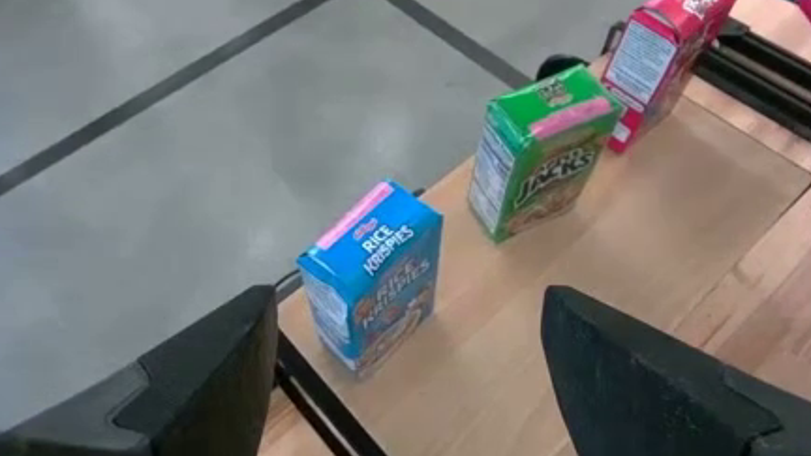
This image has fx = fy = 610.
Along the tool axis, the green cereal box at (x=549, y=122) sits beyond the tool tip by 10 inches.
Along the tool axis, the red box at (x=673, y=27) sits beyond the tool tip by 13 inches.
Along the tool axis, the blue box at (x=368, y=267) sits beyond the tool tip by 7 inches.
In its own frame, the gripper should go toward the red box at (x=673, y=27) by 8 inches to the right and 1 inch up.
The lateral correction needed for the green cereal box at (x=549, y=122) is to the right.
